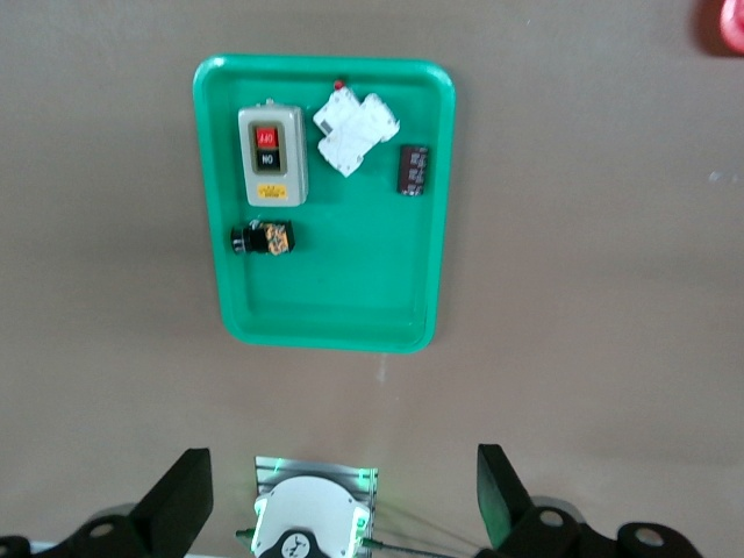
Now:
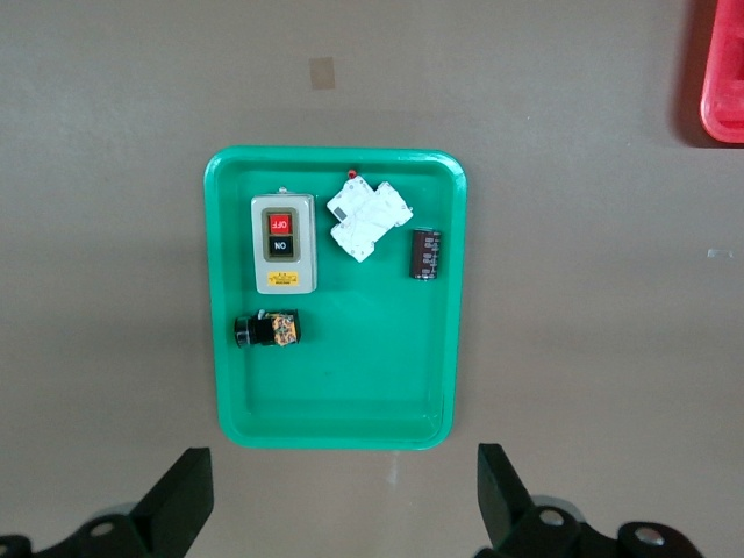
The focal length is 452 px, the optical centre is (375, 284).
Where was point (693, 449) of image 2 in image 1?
[666, 366]
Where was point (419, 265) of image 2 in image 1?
[405, 181]
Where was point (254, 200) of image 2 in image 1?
[240, 112]
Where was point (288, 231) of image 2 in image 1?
[275, 145]
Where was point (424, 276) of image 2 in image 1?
[410, 191]
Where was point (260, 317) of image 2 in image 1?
[255, 227]
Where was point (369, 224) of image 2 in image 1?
[354, 139]
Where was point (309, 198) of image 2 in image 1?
[295, 111]
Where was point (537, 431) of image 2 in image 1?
[516, 343]
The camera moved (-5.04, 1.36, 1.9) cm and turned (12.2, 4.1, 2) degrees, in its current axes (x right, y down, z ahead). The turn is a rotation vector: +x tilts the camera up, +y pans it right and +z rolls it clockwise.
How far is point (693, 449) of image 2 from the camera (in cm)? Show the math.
Same point in image 1: (666, 366)
Lens distortion: small
Corrected for the turn = (666, 366) rotated by (-12.2, -4.1, -2) degrees = (642, 455)
Disparity in x = 642 - 693 = -51 px
Pixels from centre = 642 - 375 = 267 px
Depth = (focal length · move right - pixels from centre · move ahead) / disparity = (452 · (-5.04) - 267 · 1.9) / (-51) = (-2278.08 - 507.3) / (-51) = -2785.38 / (-51) = 54.6 cm
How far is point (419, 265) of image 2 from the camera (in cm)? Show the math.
Same point in image 1: (405, 181)
Lens distortion: small
Corrected for the turn = (405, 181) rotated by (-12.2, -4.1, -2) degrees = (370, 279)
Disparity in x = 370 - 419 = -49 px
Pixels from centre = 370 - 375 = -5 px
Depth = (focal length · move right - pixels from centre · move ahead) / disparity = (452 · (-5.04) - (-5) · 1.9) / (-49) = (-2278.08 - (-9.5)) / (-49) = -2268.58 / (-49) = 46.3 cm
